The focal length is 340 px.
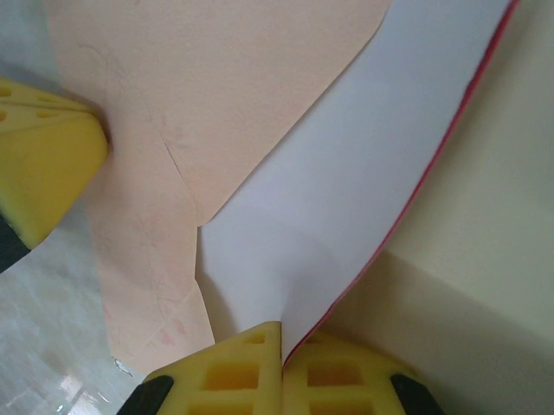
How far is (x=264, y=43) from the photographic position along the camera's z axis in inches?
3.00

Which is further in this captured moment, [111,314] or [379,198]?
[111,314]

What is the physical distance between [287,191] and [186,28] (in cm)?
4.8

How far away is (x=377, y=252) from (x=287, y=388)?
3.4 centimetres

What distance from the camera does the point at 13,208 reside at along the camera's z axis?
3.35 inches

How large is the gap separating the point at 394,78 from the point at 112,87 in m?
0.084

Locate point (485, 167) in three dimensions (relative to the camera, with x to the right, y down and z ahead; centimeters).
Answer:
(4.0, -0.8, 6.4)

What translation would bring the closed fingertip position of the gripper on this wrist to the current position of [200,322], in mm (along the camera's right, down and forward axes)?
(-28, 5, 29)

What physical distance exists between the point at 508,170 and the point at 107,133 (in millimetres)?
112

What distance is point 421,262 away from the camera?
0.076 m

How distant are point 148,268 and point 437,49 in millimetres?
114

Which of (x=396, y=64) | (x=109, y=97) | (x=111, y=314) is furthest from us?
(x=111, y=314)

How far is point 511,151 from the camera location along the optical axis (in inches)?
2.42

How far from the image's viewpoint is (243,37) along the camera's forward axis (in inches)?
3.08

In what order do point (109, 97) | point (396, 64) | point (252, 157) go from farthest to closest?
point (109, 97) > point (252, 157) > point (396, 64)

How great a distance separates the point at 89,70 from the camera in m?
0.106

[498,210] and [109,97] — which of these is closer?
[498,210]

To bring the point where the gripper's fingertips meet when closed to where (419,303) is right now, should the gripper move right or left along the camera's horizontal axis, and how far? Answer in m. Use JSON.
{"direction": "right", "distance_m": 0.033}

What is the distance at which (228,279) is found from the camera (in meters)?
0.106

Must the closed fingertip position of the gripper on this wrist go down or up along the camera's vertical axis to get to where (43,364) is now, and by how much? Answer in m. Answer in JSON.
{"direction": "down", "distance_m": 0.065}

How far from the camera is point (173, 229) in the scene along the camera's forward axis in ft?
0.367

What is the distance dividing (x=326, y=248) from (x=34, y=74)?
121 millimetres

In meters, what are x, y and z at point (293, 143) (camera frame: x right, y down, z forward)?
(0.004, -0.015, 0.078)

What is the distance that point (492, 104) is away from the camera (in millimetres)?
60

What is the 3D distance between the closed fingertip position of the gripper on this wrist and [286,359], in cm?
2.3

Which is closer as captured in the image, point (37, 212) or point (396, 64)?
point (396, 64)

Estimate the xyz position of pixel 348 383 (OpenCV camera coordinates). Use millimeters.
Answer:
(15, 37, 72)
